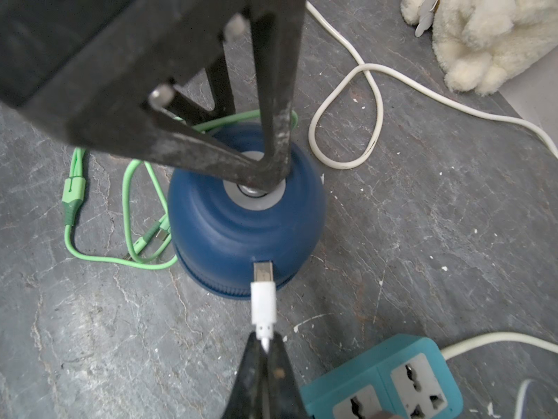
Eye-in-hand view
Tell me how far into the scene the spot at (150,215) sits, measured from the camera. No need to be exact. around 202mm
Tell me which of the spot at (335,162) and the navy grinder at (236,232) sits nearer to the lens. the navy grinder at (236,232)
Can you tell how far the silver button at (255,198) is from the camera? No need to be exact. around 99mm
